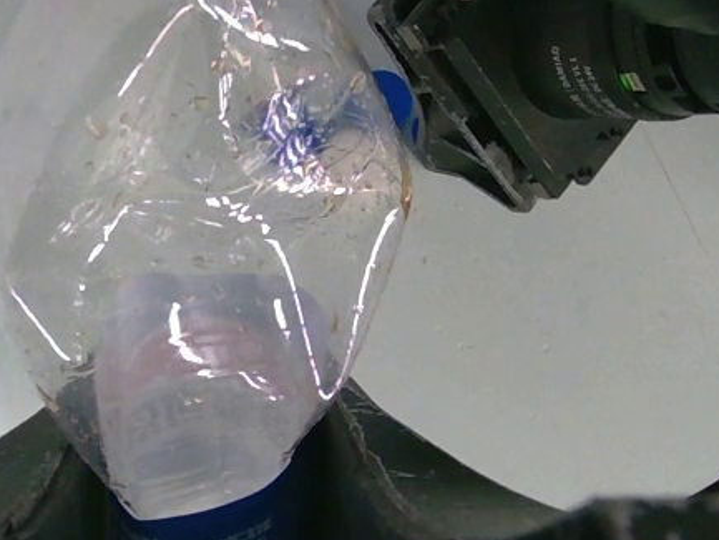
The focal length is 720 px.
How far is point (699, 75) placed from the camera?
200 mm

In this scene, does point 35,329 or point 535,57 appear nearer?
point 35,329

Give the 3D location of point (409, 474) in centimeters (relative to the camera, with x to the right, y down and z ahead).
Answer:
(0.6, 2.4, 8.6)

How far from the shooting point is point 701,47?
0.194m

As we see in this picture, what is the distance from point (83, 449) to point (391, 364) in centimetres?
26.1

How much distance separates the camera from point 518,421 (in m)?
0.354

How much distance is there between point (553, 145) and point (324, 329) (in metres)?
0.185

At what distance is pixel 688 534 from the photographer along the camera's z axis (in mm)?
35

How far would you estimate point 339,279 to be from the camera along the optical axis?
0.319 feet

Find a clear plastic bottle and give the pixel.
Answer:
(185, 178)

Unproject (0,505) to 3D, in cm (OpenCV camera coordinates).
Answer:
(-3.6, 2.4, 6.6)

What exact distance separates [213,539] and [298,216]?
0.044 meters

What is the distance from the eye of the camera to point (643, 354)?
1.231 ft

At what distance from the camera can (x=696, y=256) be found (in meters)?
0.390

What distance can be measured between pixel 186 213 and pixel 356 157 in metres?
0.026

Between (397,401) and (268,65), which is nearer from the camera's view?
(268,65)

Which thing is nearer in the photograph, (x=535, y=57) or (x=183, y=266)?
(x=183, y=266)

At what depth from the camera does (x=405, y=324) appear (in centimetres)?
34.5
